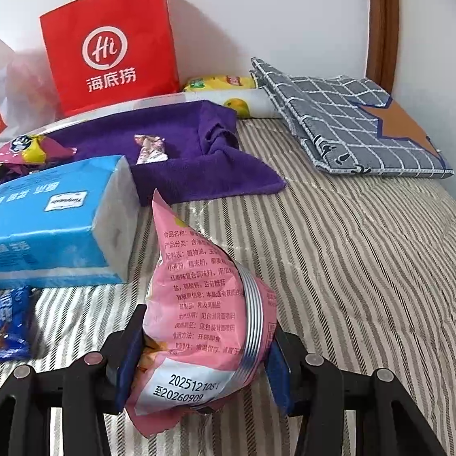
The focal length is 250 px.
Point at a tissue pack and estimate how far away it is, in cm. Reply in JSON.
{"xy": [44, 232], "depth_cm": 11.6}
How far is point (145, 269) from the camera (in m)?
0.164
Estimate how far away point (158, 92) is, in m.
0.362
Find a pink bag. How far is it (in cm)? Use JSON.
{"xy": [199, 316], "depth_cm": 8.7}
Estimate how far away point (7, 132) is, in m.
0.338
